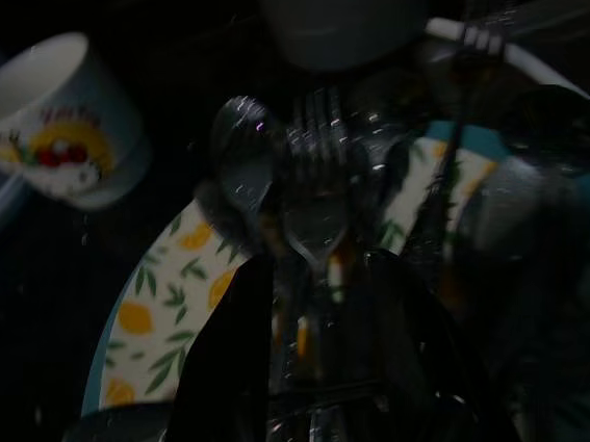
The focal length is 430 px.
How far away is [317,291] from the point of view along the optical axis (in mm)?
141

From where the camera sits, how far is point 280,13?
270 millimetres

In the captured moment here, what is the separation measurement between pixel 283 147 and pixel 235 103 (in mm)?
50

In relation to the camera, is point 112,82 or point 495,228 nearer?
point 495,228

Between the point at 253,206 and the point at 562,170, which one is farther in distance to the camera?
the point at 253,206

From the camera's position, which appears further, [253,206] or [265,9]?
[265,9]

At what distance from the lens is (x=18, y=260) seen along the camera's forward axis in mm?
275

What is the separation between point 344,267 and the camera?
0.475 feet

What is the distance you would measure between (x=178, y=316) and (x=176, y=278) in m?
0.02

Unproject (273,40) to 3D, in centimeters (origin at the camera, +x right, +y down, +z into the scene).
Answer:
(-1.7, -14.2, 32.9)

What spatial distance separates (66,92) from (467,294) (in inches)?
8.67

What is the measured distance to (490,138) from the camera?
176 millimetres

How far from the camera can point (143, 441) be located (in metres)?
0.11

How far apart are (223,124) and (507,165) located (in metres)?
0.13

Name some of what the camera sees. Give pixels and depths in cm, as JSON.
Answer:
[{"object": "cutlery", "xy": [315, 207], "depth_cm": 16.6}]

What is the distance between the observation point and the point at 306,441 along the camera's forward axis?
109 mm

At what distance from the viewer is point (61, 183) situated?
10.01 inches

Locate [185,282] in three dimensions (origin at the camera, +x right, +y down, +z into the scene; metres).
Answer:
(-0.049, 0.027, 0.193)
